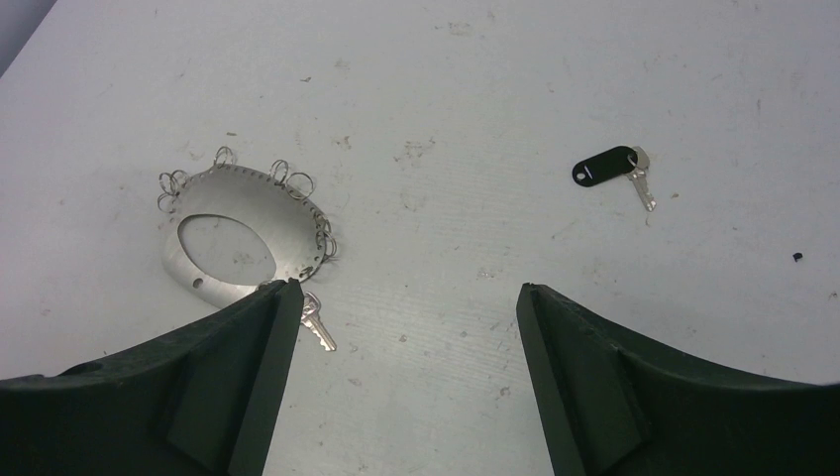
1. If the image were rotated by two quarter turns, would the silver-bladed key near (637,176) sit on the left or right?
A: left B: right
A
2. Does a tool sliding straight from the silver-bladed key near (637,176) to the small key near (316,327) move toward the image's right edge?
A: no B: yes
A
3. If the gripper moved sideways into the small key near (316,327), which side of the gripper, right or left, would trail behind the contact, as the camera sees it?
A: right B: left
A
